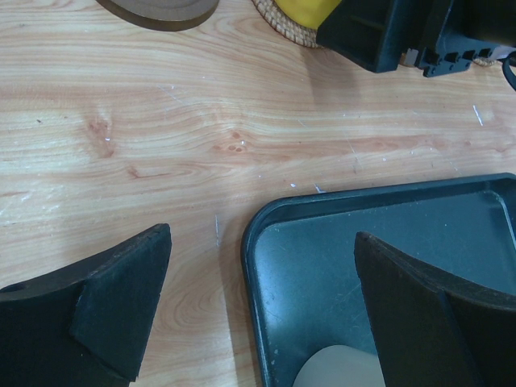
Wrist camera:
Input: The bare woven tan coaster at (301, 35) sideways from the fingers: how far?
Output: 3.1 cm to the right
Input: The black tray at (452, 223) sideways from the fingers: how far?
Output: 18.9 cm to the right
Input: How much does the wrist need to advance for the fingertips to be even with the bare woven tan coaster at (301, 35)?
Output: Around 20.5 cm
